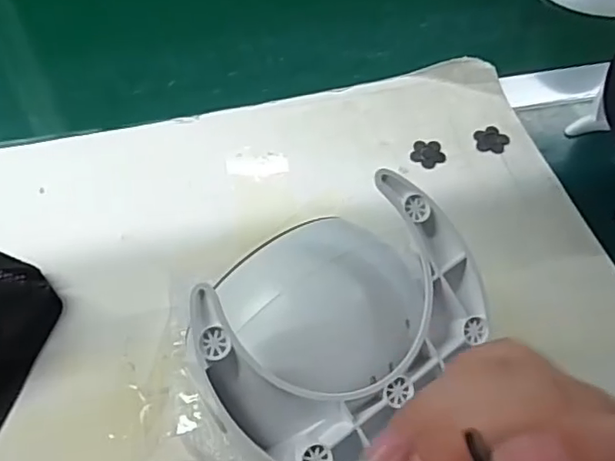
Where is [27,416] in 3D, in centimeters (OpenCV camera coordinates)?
(-15.9, 10.6, 33.4)

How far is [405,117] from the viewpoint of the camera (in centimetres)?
47.2

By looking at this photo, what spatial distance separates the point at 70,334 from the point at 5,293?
0.04 m

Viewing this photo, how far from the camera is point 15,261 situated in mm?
382

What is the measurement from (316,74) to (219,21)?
1.944 feet

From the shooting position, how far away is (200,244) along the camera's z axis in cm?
40.4

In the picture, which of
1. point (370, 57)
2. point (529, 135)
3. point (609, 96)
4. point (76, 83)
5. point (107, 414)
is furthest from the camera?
point (76, 83)

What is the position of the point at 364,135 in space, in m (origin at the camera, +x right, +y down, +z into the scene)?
(0.045, -0.075, 0.463)

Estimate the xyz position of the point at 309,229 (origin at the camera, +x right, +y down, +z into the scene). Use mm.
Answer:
(1, -1, 268)

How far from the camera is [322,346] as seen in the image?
24.0 cm

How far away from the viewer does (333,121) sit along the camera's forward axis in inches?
18.53

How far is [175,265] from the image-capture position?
394 mm

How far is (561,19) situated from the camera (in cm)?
59.6

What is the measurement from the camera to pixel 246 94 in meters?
0.51

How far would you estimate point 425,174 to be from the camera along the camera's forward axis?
0.44m

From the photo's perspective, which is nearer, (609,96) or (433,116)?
(609,96)

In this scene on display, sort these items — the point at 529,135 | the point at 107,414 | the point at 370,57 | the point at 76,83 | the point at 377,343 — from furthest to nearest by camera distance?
the point at 76,83 > the point at 370,57 > the point at 529,135 > the point at 107,414 > the point at 377,343

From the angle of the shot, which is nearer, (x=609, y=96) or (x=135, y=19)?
(x=609, y=96)

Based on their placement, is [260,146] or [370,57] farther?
[370,57]

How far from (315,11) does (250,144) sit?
2.126 ft

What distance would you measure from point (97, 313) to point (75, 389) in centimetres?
4.9

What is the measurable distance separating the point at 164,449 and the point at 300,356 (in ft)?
0.43

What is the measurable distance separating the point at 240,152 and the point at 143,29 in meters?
0.65
